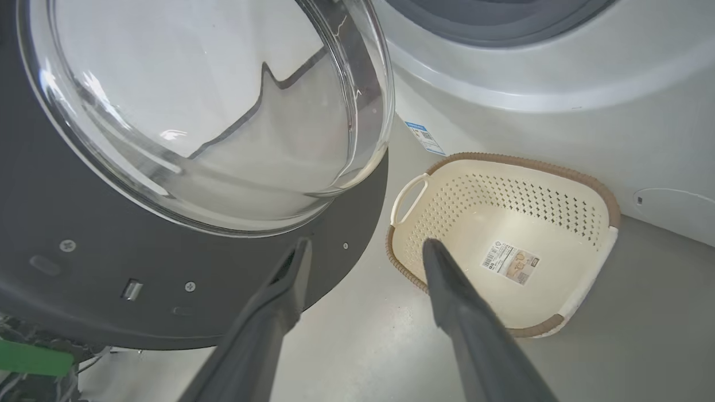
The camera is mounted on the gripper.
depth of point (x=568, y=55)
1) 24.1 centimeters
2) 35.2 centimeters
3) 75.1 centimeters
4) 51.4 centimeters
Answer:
1) 24.1 centimeters
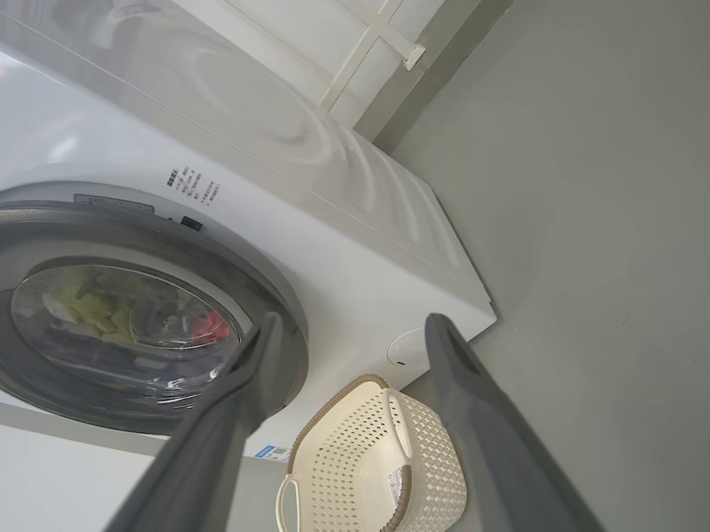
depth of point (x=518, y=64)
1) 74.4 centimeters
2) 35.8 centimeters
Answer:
1) 74.4 centimeters
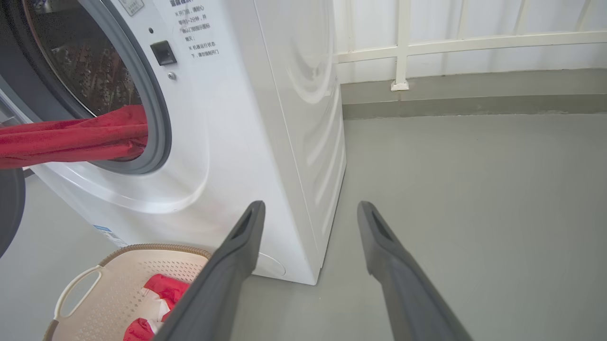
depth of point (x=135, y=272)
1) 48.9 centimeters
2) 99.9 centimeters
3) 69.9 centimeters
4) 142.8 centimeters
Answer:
1) 48.9 centimeters
